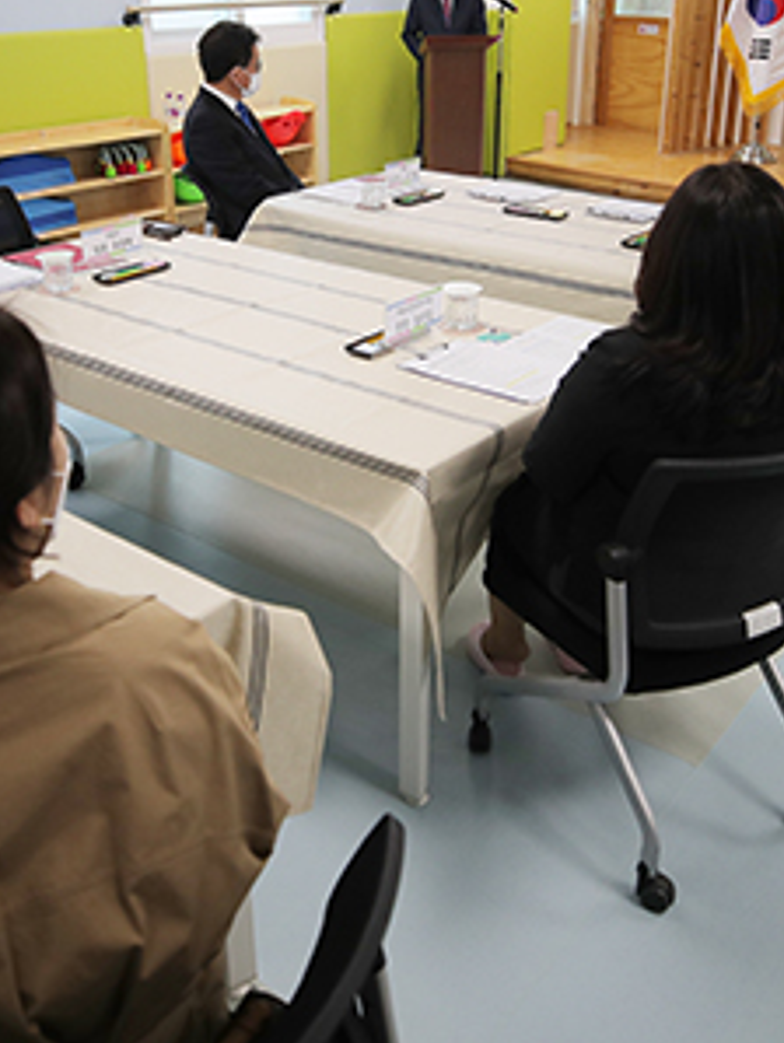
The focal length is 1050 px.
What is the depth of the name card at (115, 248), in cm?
305.5
